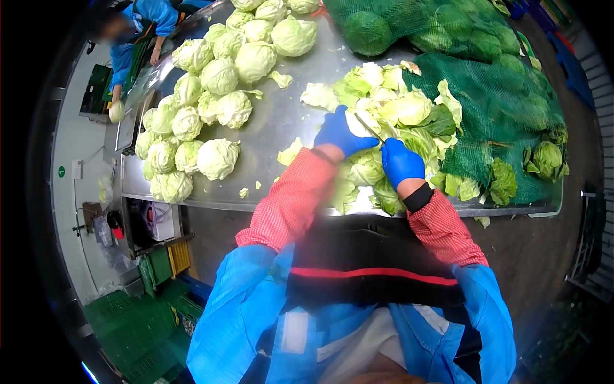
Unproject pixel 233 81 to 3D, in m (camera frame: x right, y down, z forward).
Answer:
(-0.273, -0.313, 0.453)

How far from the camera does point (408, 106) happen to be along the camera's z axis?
42.6 centimetres

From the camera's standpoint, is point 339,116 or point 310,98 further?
point 310,98

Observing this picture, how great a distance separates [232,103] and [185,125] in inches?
6.49

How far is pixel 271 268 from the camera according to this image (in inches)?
9.06

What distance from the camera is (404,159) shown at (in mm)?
358

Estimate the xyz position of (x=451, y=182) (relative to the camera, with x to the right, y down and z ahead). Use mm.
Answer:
(316, -22, 434)

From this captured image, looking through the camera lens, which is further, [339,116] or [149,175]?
[149,175]

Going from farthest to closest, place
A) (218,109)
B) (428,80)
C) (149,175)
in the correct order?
(149,175)
(218,109)
(428,80)

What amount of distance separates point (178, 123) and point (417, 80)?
704mm

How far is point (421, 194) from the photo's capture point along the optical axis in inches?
14.31

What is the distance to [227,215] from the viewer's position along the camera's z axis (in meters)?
1.374

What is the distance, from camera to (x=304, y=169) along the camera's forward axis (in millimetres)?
341

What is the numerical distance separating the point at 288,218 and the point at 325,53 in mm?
518

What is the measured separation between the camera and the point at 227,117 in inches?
19.15

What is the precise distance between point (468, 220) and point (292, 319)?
147.0 cm

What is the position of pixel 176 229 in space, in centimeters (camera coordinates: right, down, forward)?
(-132.7, 33.9, 131.4)

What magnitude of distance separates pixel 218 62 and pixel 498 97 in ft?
2.626

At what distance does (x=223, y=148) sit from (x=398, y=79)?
1.733 feet

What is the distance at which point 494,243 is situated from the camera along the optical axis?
104.8cm

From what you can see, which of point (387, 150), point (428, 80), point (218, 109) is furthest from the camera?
point (218, 109)

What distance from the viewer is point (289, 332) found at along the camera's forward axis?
146mm
